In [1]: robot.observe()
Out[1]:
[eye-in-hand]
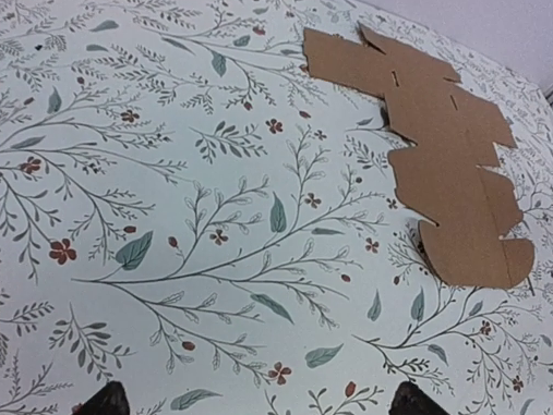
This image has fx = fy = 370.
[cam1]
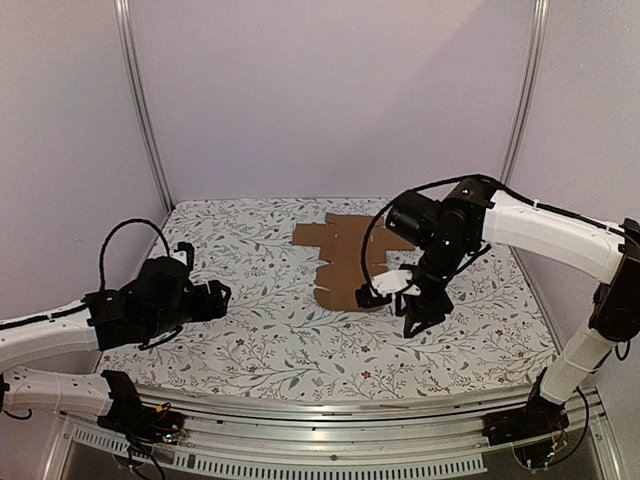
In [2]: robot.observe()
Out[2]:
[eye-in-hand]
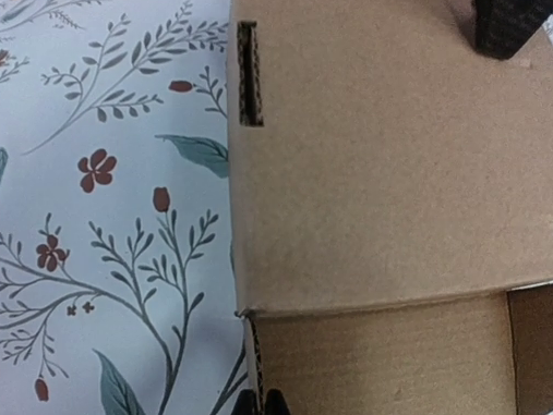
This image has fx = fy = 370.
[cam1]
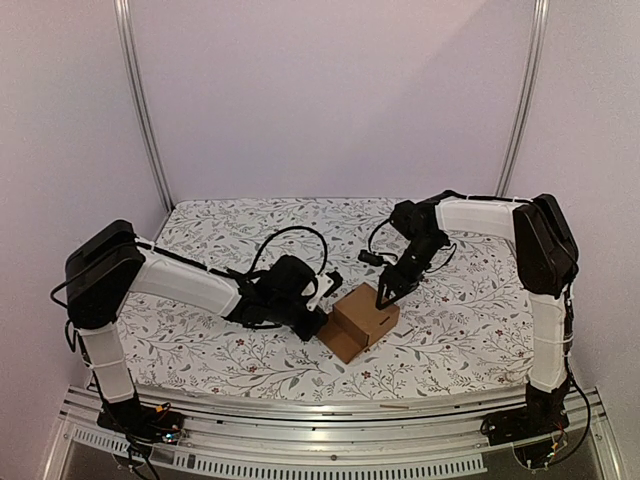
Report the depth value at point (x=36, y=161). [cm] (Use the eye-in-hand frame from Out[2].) 12.7
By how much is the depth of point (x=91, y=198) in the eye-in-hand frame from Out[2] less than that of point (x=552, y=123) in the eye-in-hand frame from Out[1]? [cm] 51.2
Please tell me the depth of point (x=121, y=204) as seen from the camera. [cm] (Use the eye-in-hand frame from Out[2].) 12.6
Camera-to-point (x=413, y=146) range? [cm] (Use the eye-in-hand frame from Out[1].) 39.1
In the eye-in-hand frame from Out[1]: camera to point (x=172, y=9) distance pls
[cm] 37.5
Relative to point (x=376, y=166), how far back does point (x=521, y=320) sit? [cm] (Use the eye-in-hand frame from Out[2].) 4.7
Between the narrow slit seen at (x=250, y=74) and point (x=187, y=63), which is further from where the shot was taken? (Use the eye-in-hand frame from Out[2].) point (x=187, y=63)
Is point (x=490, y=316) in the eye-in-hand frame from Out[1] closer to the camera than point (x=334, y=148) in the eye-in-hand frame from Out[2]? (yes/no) no
